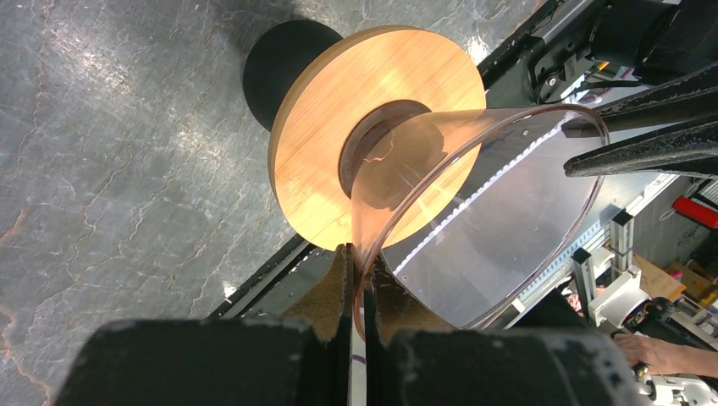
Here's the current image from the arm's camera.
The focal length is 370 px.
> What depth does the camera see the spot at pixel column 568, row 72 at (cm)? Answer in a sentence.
From where the picture was taken, the spot at pixel column 568, row 72 is about 41.5 centimeters away.
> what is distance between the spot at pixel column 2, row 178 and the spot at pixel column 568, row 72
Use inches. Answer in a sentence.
The distance from the spot at pixel column 2, row 178 to the spot at pixel column 568, row 72 is 20.4 inches.
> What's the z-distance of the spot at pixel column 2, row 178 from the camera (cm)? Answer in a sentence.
In this image, the depth of the spot at pixel column 2, row 178 is roughly 23.2 centimeters.
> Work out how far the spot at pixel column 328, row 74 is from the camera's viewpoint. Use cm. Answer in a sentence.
The spot at pixel column 328, row 74 lies at roughly 14.5 centimeters from the camera.
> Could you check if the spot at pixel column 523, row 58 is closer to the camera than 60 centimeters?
Yes.
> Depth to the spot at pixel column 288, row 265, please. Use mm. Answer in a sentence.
The range from the camera to the spot at pixel column 288, row 265 is 390 millimeters.
